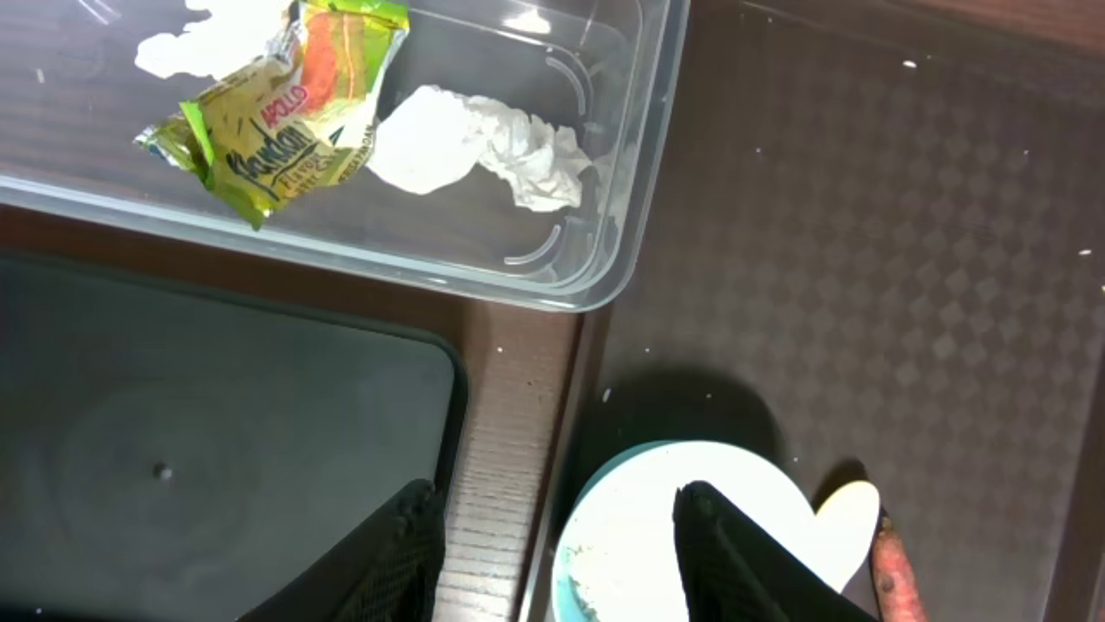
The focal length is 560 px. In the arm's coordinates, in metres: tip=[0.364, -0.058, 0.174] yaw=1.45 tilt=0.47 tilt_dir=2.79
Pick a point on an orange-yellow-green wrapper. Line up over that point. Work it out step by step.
Orange-yellow-green wrapper: pixel (270, 137)
Where the gripper would land: (511, 379)
Gap right in the image ~ -0.095 m
Gap up in the image ~ 0.098 m
Image right, in the arm's axes = (cos(yaw), sin(yaw)) = (cos(1.45), sin(1.45)) = (0.121, 0.993)
Image up, in the arm's axes = (-sin(yaw), cos(yaw)) = (-0.993, 0.121)
Move = gap right * image right + gap up * image up = -0.095 * (0.121, 0.993) + 0.098 * (-0.993, 0.121) = (-0.109, -0.082) m
New position = tip + move = (0.364, -0.058) + (-0.109, -0.082) = (0.255, -0.140) m
Distance to move = sqrt((-0.109)**2 + (-0.082)**2) = 0.136 m
Lined up already (within 0.02 m)? 0.136 >= 0.02, so no
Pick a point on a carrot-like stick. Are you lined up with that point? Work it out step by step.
Carrot-like stick: pixel (895, 581)
Where the gripper would land: (511, 379)
Gap right in the image ~ 0.196 m
Gap up in the image ~ -0.102 m
Image right, in the arm's axes = (cos(yaw), sin(yaw)) = (cos(1.45), sin(1.45)) = (0.121, 0.993)
Image up, in the arm's axes = (-sin(yaw), cos(yaw)) = (-0.993, 0.121)
Move = gap right * image right + gap up * image up = 0.196 * (0.121, 0.993) + (-0.102) * (-0.993, 0.121) = (0.125, 0.182) m
New position = tip + move = (0.364, -0.058) + (0.125, 0.182) = (0.489, 0.124) m
Distance to move = sqrt(0.125**2 + 0.182**2) = 0.221 m
Lined up (within 0.02 m)? 0.221 >= 0.02, so no
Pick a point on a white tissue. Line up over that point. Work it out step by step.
White tissue: pixel (446, 132)
Where the gripper would land: (511, 379)
Gap right in the image ~ -0.029 m
Gap up in the image ~ 0.109 m
Image right, in the arm's axes = (cos(yaw), sin(yaw)) = (cos(1.45), sin(1.45)) = (0.121, 0.993)
Image up, in the arm's axes = (-sin(yaw), cos(yaw)) = (-0.993, 0.121)
Move = gap right * image right + gap up * image up = -0.029 * (0.121, 0.993) + 0.109 * (-0.993, 0.121) = (-0.112, -0.016) m
New position = tip + move = (0.364, -0.058) + (-0.112, -0.016) = (0.252, -0.074) m
Distance to move = sqrt((-0.112)**2 + (-0.016)**2) = 0.113 m
Lined up already (within 0.02 m)? 0.113 >= 0.02, so no
